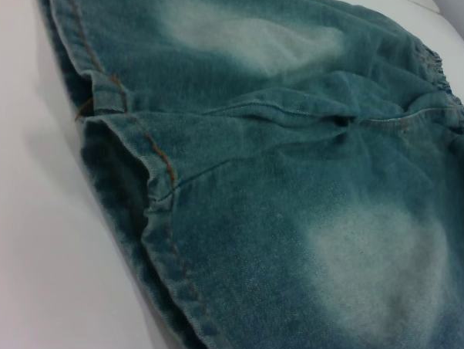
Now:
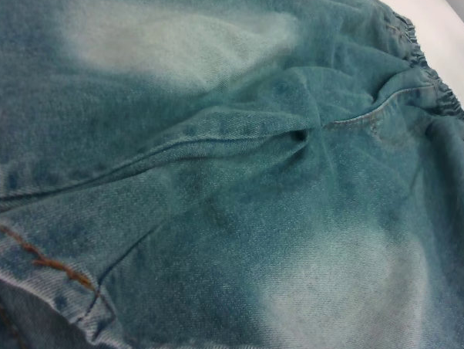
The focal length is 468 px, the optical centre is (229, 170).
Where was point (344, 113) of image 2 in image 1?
[380, 114]
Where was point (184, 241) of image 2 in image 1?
[251, 178]
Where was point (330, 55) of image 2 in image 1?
[368, 70]
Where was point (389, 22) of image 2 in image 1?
[419, 52]
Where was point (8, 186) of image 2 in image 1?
[133, 107]
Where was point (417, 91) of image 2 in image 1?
[442, 111]
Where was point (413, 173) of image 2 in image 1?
[437, 175]
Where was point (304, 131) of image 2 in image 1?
[346, 120]
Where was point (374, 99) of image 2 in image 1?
[405, 111]
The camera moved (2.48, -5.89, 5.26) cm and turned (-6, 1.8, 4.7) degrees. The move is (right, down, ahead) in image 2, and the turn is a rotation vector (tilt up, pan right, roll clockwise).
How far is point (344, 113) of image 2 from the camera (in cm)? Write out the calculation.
Same point in image 1: (380, 114)
Lens distortion: small
With the camera's turn undone = (380, 114) rotated by (6, -1.8, -4.7) degrees = (360, 52)
Disparity in y = 52 − 113 = -61 px
Pixels from centre = 52 − 170 = -118 px
Depth = (focal length × move down − pixels from centre × move ahead) / disparity = (468 × (-5.89) − (-118) × 5.26) / (-61) = (-2756.52 − (-620.68)) / (-61) = -2135.84 / (-61) = 35.0 cm
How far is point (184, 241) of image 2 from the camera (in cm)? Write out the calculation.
Same point in image 1: (251, 178)
Lens distortion: small
With the camera's turn undone = (251, 178) rotated by (6, -1.8, -4.7) degrees = (235, 128)
Disparity in y = 128 − 241 = -113 px
Pixels from centre = 128 − 170 = -42 px
Depth = (focal length × move down − pixels from centre × move ahead) / disparity = (468 × (-5.89) − (-42) × 5.26) / (-113) = (-2756.52 − (-220.92)) / (-113) = -2535.6 / (-113) = 22.4 cm
